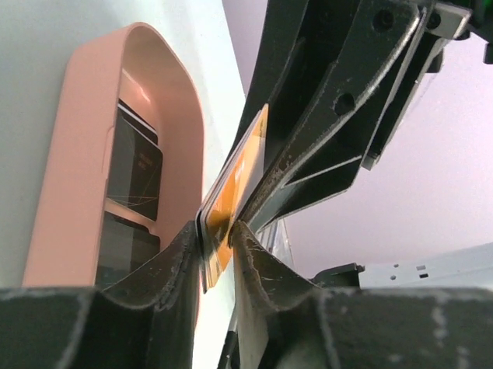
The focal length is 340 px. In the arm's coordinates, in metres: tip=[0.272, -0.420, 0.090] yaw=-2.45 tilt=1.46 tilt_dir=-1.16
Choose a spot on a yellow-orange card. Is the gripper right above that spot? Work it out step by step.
Yellow-orange card: at (239, 174)
Going straight down, the gripper lands at: (97, 240)
Gap right in the image ~ -0.015 m (as if seen from straight overhead; perspective puts the point's pixel right of the landing spot)
Gap up in the image ~ 0.016 m
Image right, in the arm's axes = (cos(yaw), sin(yaw)) = (cos(-2.45), sin(-2.45)) = (-0.770, -0.638)
Image up, in the arm's axes = (-sin(yaw), cos(yaw)) = (0.638, -0.770)
Move = gap right * image right + gap up * image up = -0.015 * (-0.770, -0.638) + 0.016 * (0.638, -0.770) = (0.022, -0.003) m
New position = tip + move = (0.272, -0.420) + (0.022, -0.003) = (0.294, -0.423) m
Distance to move = sqrt(0.022**2 + (-0.003)**2) = 0.022 m
Lined up (within 0.02 m)? 0.022 >= 0.02, so no
